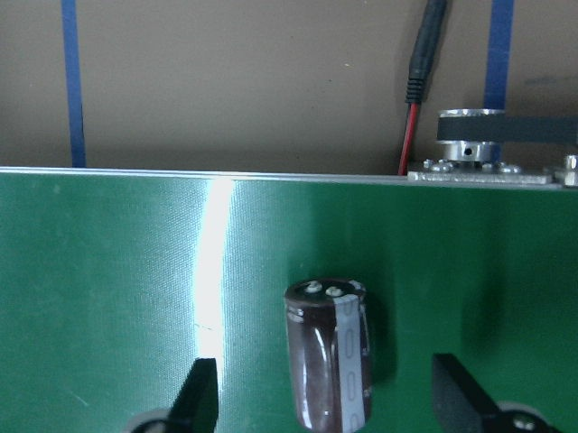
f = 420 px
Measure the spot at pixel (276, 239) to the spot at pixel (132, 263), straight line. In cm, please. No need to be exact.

7 cm

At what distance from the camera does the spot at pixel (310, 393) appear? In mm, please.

152 mm

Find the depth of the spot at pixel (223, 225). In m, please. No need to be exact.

0.18 m

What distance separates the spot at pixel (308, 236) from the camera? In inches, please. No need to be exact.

7 in

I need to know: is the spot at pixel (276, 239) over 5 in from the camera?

yes

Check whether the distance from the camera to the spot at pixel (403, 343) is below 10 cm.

no

